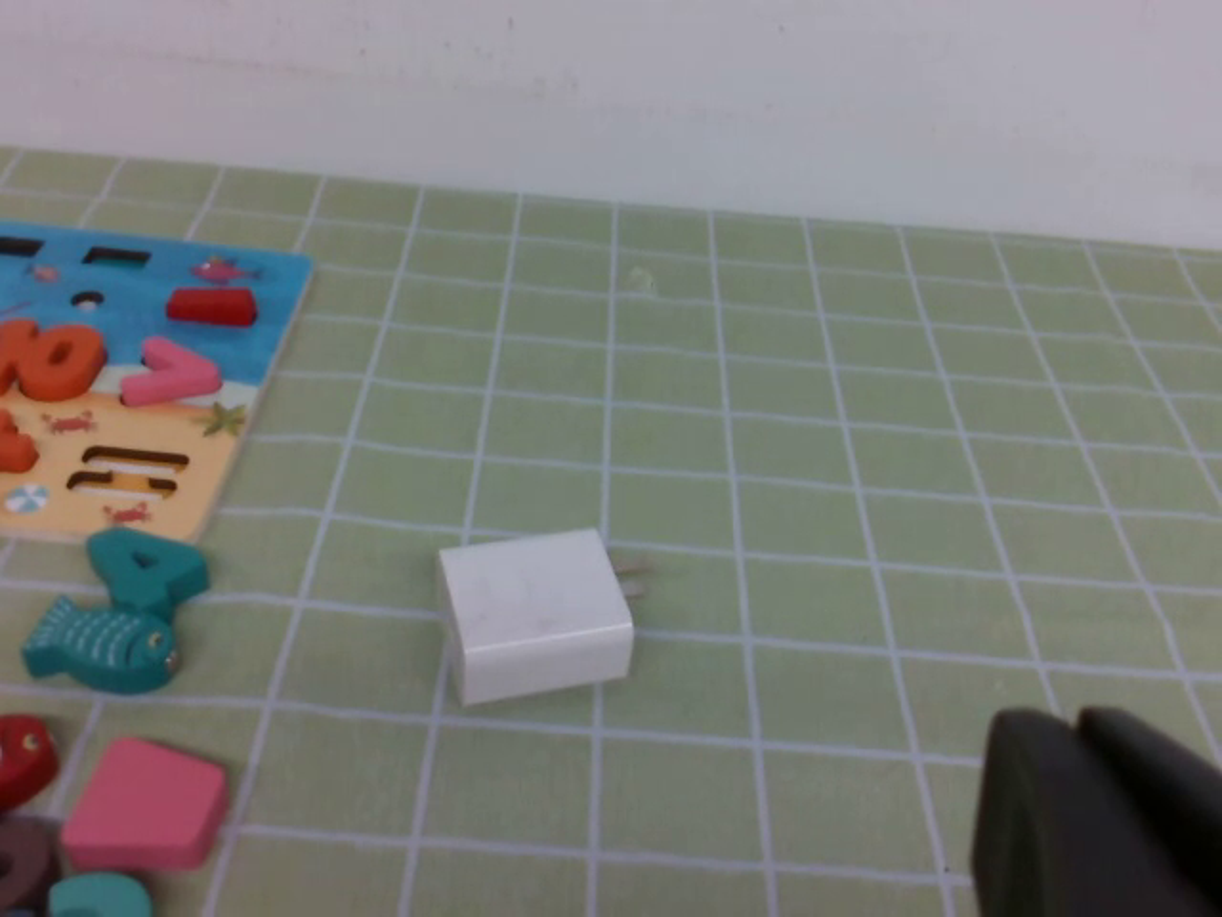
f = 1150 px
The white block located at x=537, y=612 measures 2 in across.
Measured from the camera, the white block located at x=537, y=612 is 12 in away.
